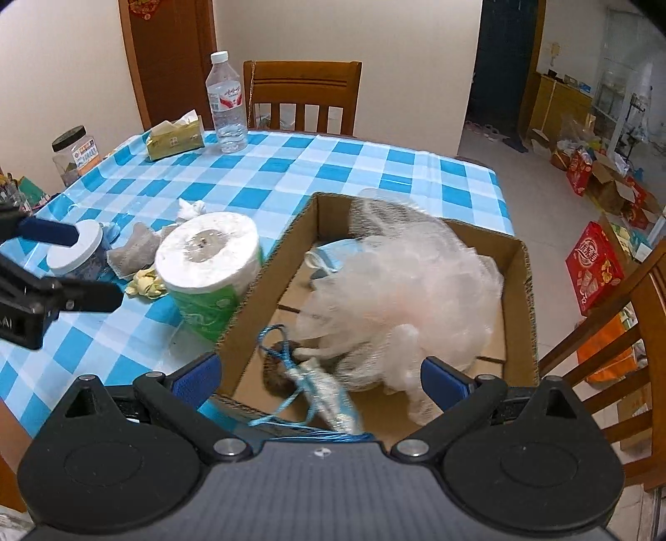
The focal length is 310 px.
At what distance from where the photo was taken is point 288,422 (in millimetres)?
184

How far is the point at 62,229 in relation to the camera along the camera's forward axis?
0.18 metres

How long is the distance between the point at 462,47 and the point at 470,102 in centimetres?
180.7

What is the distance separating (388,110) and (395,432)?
2028 millimetres

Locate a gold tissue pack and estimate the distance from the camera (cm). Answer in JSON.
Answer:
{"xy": [175, 137], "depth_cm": 56.4}

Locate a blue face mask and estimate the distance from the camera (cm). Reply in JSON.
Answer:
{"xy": [333, 254], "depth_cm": 30.0}

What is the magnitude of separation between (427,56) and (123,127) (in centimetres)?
176.6

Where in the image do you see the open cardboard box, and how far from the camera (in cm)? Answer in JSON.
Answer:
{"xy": [522, 300], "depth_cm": 25.7}

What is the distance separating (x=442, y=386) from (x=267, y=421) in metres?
0.12

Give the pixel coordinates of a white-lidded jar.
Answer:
(77,250)

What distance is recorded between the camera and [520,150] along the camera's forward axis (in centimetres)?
241.1

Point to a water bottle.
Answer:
[227, 108]

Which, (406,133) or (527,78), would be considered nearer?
(406,133)

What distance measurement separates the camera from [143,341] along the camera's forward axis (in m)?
0.30

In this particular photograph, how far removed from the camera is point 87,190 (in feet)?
1.70

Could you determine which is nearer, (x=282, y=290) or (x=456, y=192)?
(x=282, y=290)

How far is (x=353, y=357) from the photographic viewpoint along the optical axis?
21.6cm

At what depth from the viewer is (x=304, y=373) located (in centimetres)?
22.7

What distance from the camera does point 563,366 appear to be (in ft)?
3.31

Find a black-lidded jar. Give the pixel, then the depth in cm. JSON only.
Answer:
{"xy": [77, 154], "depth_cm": 46.8}

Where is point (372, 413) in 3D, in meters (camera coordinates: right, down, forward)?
(0.041, 0.108, 0.244)

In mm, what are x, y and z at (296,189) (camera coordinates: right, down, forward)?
(-43, -151, 475)

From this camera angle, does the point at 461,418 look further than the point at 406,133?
No
